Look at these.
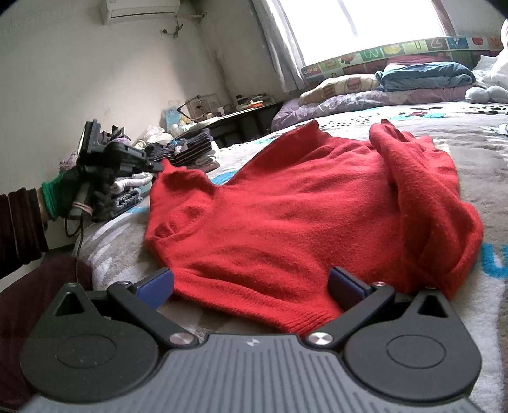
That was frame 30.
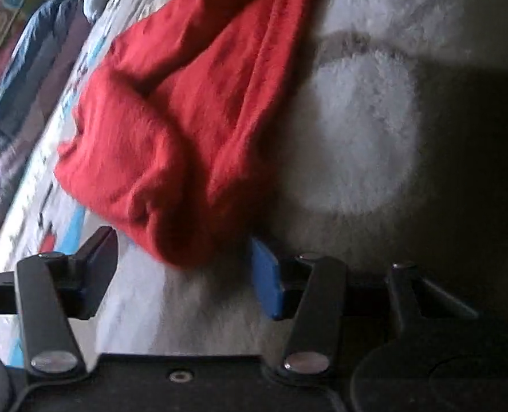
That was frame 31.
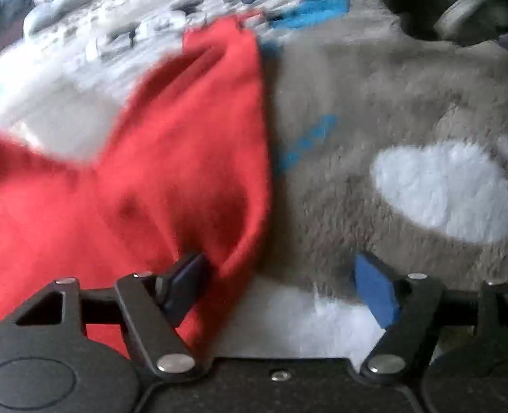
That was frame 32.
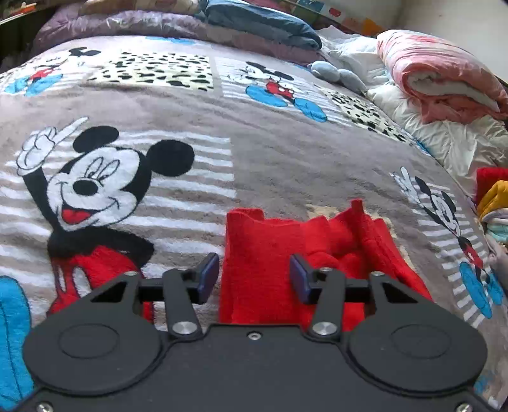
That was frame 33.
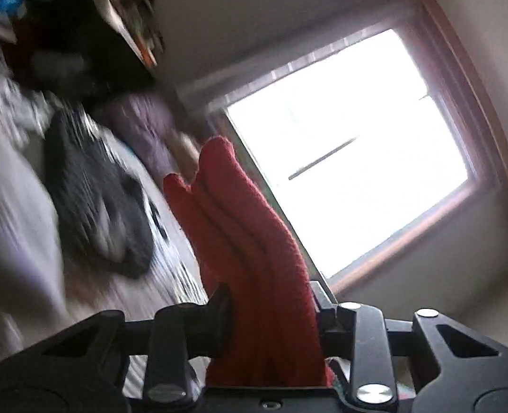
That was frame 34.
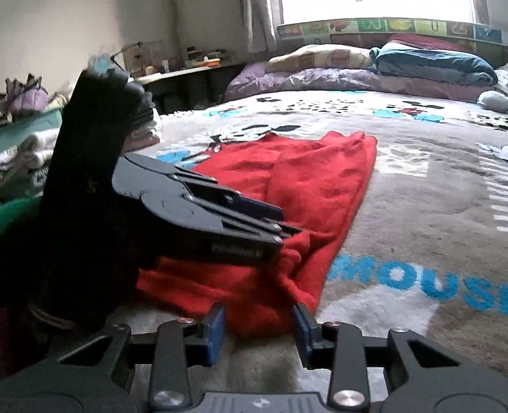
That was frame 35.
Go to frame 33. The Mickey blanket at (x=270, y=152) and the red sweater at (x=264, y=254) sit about 0.2 m from each other.
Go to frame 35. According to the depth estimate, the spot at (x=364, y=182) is 0.3 m from the camera.
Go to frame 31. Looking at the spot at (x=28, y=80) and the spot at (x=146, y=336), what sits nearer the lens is the spot at (x=146, y=336).
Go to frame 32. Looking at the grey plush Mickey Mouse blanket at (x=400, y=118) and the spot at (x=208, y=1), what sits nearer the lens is the grey plush Mickey Mouse blanket at (x=400, y=118).
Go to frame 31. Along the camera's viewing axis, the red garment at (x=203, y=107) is 0.2 m out.
